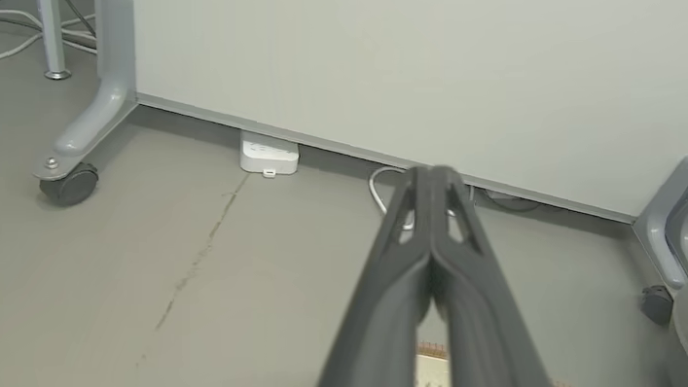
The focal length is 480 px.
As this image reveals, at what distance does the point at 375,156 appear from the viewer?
0.829 m

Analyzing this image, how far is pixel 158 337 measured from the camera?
618 mm

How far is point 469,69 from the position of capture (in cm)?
69.9

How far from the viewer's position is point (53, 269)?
660mm

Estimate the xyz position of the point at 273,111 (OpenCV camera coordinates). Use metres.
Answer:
(-0.110, -0.136, 0.805)

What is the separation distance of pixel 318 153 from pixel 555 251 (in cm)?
48.4

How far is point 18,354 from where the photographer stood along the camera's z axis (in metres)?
0.582

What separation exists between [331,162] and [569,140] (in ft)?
1.428

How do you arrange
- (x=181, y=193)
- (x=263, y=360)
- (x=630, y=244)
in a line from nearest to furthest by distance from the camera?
(x=263, y=360) < (x=181, y=193) < (x=630, y=244)

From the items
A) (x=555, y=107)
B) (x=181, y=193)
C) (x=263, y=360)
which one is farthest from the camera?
(x=181, y=193)

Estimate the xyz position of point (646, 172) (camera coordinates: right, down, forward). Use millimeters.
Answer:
(543, -33, 769)

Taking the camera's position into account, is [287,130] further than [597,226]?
No

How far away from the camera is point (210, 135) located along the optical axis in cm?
90.1

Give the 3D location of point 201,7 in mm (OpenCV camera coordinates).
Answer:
(-201, -268, 707)

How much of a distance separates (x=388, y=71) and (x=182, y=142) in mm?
384

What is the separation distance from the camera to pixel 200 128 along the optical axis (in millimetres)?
913

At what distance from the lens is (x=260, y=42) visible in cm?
72.8

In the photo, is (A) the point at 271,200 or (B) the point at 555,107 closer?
(B) the point at 555,107

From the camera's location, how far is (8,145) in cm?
79.9

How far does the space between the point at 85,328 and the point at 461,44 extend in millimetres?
597

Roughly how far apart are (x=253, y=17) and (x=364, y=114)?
0.723 ft

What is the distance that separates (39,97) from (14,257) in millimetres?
353

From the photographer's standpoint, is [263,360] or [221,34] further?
[221,34]
